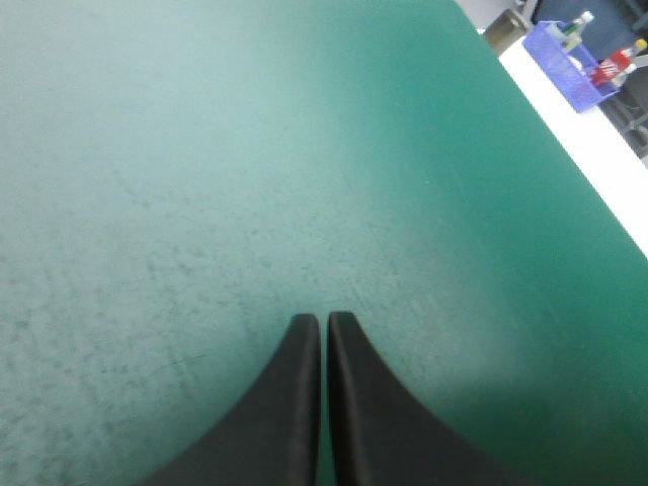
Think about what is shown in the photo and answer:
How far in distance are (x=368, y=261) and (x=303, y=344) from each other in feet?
1.00

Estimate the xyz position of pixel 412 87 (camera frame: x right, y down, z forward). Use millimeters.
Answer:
(106, -150, 576)

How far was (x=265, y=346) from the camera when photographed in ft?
1.04

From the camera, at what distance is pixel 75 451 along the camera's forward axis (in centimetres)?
23.7

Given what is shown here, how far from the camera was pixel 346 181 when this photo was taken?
432 mm

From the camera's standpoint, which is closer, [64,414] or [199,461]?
[199,461]

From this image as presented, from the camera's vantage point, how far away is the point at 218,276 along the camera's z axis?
324 mm

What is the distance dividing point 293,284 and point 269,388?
0.27 metres

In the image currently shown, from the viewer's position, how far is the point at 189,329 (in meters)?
0.30

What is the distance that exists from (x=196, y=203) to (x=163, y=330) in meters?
0.09

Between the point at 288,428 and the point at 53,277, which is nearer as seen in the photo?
the point at 288,428

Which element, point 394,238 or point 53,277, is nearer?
point 53,277

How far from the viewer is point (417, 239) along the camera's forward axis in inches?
17.54

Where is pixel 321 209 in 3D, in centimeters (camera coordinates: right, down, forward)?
(0.1, -0.7, 40.0)

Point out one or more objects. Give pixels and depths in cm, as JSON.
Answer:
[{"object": "bare teal-green table cover", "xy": [203, 153], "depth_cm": 36.6}]

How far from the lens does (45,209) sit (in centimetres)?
28.7

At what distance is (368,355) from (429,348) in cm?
31.3

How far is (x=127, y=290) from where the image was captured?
28.8 cm
